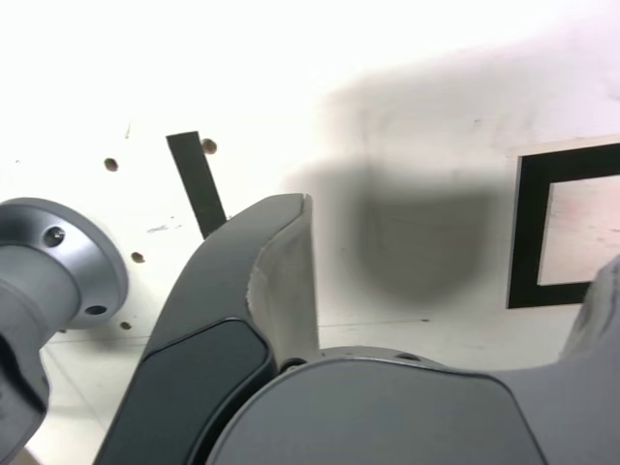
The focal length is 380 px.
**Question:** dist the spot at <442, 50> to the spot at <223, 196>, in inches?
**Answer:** 6 in

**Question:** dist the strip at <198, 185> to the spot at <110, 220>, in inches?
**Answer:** 3 in

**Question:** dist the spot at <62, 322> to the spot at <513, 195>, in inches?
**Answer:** 11 in

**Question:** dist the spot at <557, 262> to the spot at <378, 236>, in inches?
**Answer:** 4 in

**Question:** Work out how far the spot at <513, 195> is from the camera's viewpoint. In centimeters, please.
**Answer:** 21 cm

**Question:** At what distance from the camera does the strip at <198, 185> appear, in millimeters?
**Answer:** 227 mm

